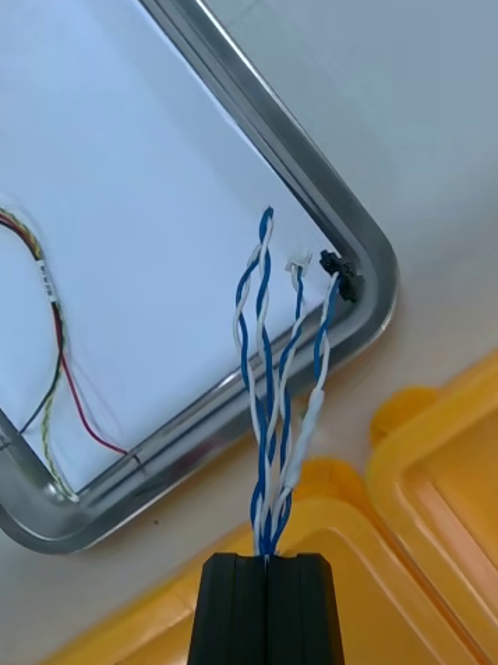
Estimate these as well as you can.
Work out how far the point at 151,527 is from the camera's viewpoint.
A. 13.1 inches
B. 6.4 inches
A. 13.1 inches
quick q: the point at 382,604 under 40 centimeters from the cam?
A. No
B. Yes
B. Yes
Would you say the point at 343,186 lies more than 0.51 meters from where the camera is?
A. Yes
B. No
B. No
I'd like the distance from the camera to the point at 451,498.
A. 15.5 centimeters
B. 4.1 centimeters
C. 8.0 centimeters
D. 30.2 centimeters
D. 30.2 centimeters
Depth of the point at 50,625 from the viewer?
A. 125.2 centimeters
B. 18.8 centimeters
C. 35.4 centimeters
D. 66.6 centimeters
C. 35.4 centimeters
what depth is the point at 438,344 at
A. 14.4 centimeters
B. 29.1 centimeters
B. 29.1 centimeters
